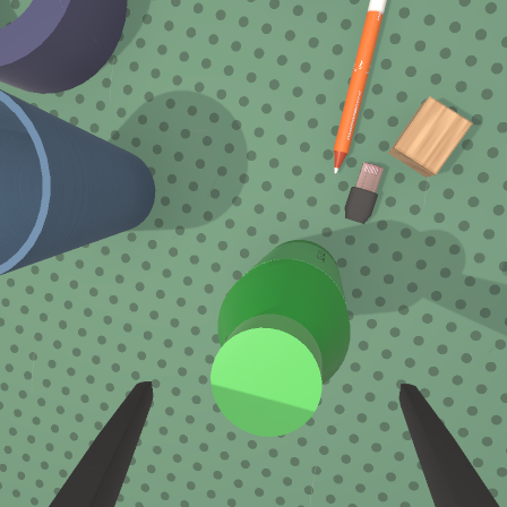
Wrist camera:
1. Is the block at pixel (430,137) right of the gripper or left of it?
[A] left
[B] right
B
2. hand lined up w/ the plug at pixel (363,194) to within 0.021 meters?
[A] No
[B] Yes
A
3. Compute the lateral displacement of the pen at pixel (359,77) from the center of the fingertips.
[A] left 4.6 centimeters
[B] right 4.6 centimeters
B
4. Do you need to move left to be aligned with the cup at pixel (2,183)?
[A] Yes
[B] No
A
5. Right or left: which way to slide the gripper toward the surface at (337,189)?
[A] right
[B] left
A
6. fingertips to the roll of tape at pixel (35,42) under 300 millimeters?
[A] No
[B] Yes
B
